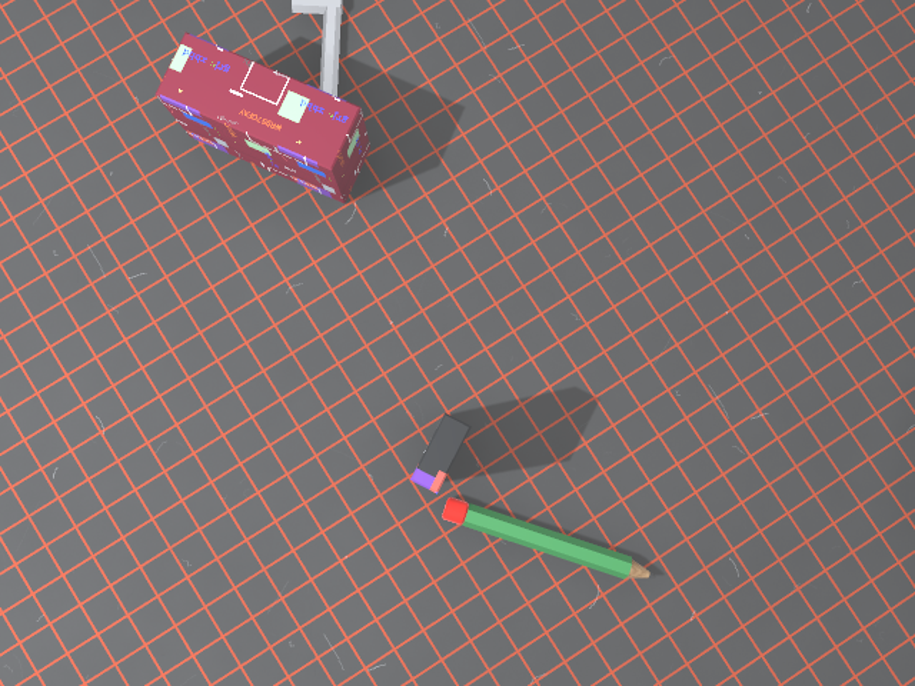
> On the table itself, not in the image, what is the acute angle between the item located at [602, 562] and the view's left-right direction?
18°
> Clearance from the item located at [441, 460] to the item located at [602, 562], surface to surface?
0.8 centimeters
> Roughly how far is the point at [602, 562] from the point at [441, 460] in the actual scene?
10.7 centimeters
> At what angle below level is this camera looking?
84°
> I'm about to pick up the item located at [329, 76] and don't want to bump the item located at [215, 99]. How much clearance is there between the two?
0.4 centimeters
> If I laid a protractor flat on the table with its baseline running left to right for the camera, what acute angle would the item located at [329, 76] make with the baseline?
88°
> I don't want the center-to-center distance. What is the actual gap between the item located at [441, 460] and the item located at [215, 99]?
11.2 centimeters
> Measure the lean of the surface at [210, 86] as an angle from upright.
90°
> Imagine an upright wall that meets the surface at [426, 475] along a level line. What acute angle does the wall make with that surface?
89°
